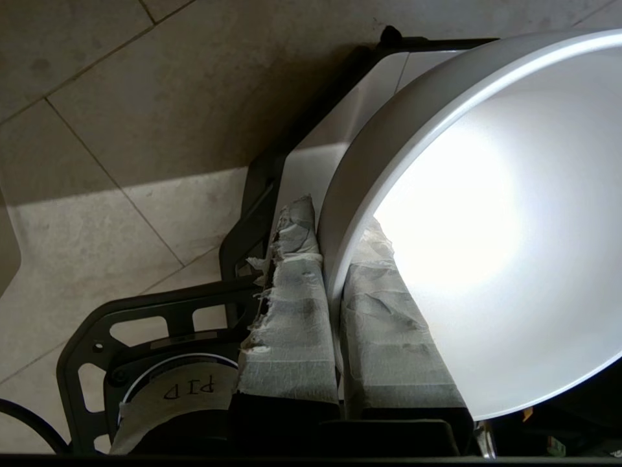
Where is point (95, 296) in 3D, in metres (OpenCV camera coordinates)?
(-0.377, 0.110, 0.705)

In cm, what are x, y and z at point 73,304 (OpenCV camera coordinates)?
(-41.4, 12.3, 69.9)

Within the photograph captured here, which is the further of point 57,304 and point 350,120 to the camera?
point 57,304

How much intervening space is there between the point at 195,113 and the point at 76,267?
1.069ft

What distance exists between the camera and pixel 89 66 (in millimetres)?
566

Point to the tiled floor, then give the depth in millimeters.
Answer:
[89, 130], 598 millimeters

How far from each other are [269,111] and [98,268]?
0.388 m

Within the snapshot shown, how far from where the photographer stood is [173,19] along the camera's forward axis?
0.573 m

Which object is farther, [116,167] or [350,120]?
[116,167]

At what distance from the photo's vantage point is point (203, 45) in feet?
1.961

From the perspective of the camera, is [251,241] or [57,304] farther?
[57,304]

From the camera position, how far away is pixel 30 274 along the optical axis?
0.657 metres

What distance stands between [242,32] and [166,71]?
0.409ft

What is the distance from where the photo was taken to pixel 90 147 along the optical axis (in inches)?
23.94

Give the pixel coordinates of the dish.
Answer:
(537, 220)

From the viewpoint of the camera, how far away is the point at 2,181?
591 millimetres

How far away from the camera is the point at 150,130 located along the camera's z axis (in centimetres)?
62.3

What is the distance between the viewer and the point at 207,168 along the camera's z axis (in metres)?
0.672

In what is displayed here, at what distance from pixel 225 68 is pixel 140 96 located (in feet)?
0.427
